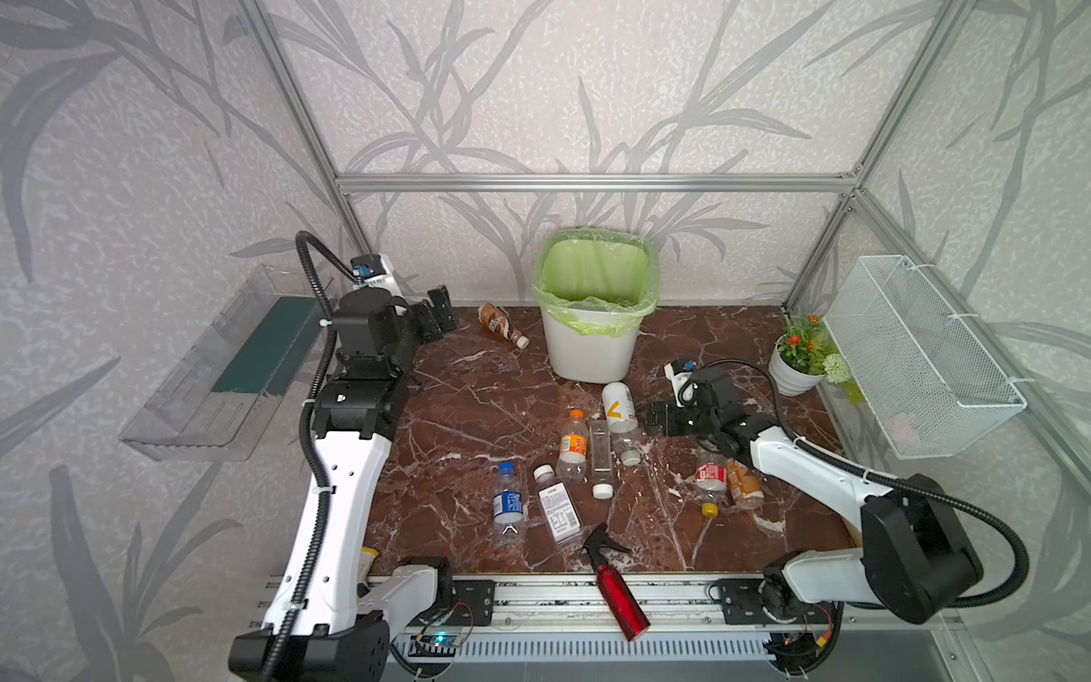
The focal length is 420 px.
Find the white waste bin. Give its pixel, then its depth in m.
(575, 354), 0.975 m
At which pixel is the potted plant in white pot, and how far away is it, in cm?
(805, 355), 94.1 cm
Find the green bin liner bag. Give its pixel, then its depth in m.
(601, 282), 1.063 m
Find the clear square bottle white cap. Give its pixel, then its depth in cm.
(601, 464), 86.9 cm
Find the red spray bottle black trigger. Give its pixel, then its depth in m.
(628, 615), 0.717 m
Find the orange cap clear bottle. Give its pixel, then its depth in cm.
(572, 467), 86.1 cm
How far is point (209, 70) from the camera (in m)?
0.665
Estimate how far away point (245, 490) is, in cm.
73.5
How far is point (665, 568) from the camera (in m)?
0.796
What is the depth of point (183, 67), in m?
0.616
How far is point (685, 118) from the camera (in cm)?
88.7
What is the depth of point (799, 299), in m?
1.236
